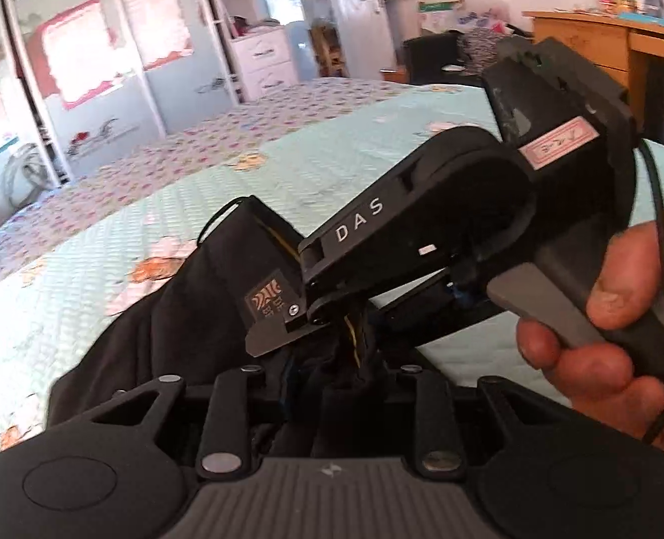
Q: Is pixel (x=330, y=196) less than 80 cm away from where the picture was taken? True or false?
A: True.
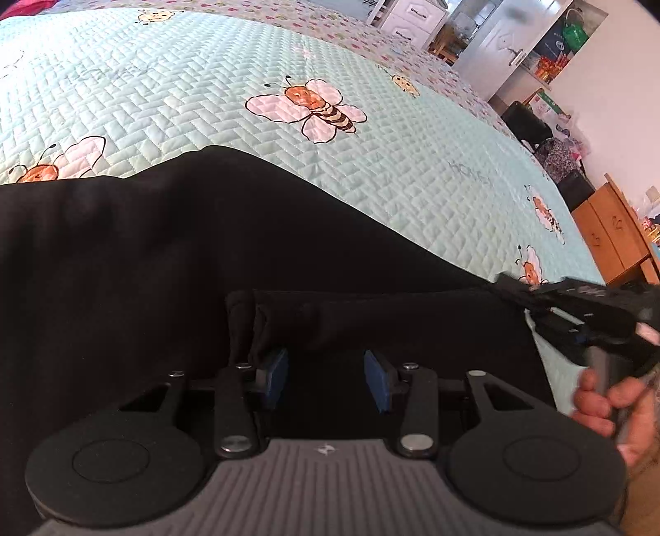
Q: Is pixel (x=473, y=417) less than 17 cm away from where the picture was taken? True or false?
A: True.
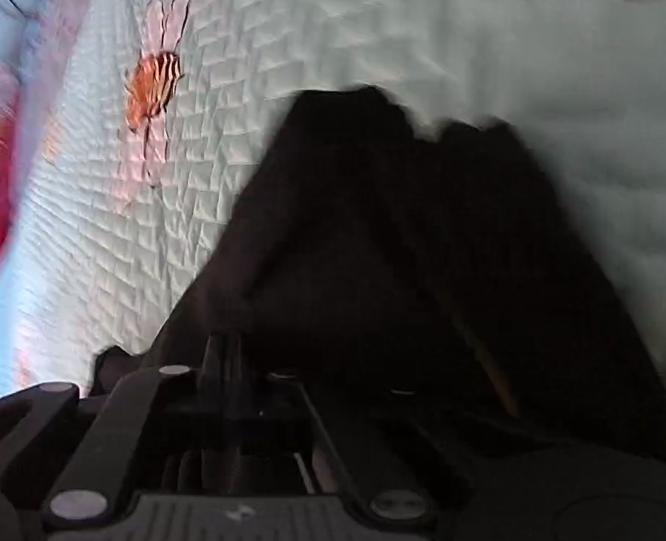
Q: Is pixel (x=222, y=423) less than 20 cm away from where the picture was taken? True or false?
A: True.
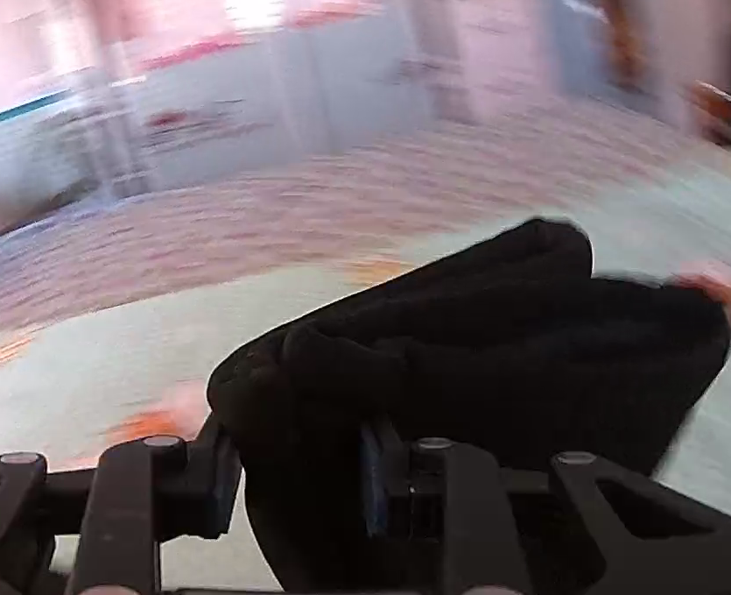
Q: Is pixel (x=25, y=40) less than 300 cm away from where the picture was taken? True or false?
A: True.
